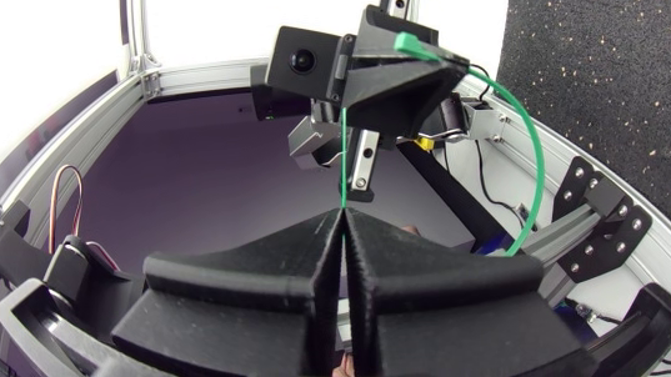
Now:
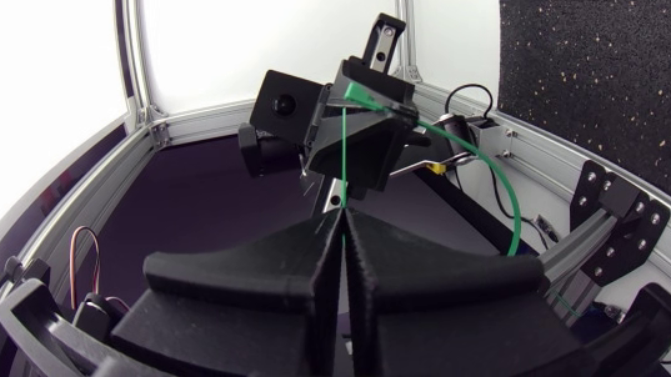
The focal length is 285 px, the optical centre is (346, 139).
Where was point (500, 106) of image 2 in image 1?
[496, 91]
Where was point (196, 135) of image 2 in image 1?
[188, 87]
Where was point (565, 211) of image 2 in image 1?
[548, 203]
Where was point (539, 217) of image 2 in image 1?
[521, 206]
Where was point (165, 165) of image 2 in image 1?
[154, 114]
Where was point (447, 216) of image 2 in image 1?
[427, 196]
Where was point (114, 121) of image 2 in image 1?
[107, 68]
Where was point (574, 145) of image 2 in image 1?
[565, 139]
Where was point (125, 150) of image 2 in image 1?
[114, 97]
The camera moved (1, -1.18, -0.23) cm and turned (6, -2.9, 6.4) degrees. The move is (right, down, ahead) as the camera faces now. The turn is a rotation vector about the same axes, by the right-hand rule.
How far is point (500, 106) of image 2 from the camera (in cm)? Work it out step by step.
Same point in image 1: (496, 91)
Lens distortion: too large to triangulate
Estimated depth ≈ 47.6 cm
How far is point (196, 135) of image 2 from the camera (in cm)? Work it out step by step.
Same point in image 1: (188, 87)
Lens distortion: too large to triangulate
Estimated depth ≈ 67.9 cm
